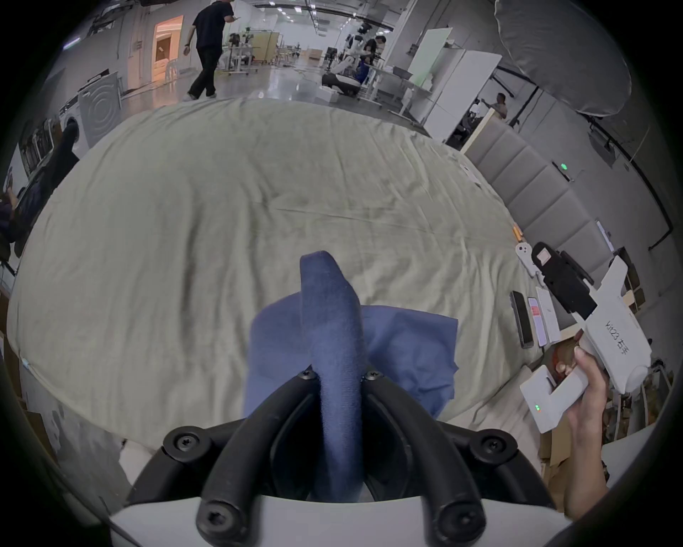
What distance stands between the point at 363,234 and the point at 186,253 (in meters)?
0.296

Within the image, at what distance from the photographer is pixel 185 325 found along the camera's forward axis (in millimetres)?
200

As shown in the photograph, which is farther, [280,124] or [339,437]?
[280,124]

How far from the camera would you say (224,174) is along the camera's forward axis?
0.339 m

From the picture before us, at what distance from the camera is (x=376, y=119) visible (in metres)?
0.785

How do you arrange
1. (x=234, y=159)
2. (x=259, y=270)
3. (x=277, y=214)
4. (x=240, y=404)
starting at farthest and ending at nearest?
(x=234, y=159), (x=277, y=214), (x=259, y=270), (x=240, y=404)

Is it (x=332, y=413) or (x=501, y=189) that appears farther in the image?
(x=501, y=189)

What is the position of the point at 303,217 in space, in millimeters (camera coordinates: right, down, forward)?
(-65, -99, 339)

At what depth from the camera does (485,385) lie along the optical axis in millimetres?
285

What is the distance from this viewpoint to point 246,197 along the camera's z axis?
12.78 inches

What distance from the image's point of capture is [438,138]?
230.7cm

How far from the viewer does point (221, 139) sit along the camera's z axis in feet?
1.321

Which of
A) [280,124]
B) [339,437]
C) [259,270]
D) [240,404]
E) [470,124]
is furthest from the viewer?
[470,124]

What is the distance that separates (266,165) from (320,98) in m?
3.032

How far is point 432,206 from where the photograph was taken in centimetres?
49.5

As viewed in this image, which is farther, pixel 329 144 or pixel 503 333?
pixel 329 144

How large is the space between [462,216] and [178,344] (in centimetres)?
71.2

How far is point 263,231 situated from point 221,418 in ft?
0.883

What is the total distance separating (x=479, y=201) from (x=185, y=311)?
36.75 inches

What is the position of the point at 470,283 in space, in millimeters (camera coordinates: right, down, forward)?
(289, 21, 396)

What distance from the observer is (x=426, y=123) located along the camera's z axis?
8.474 feet

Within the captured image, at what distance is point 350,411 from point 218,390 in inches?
7.64

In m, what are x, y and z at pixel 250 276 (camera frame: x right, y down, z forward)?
(-0.125, 0.004, 0.260)
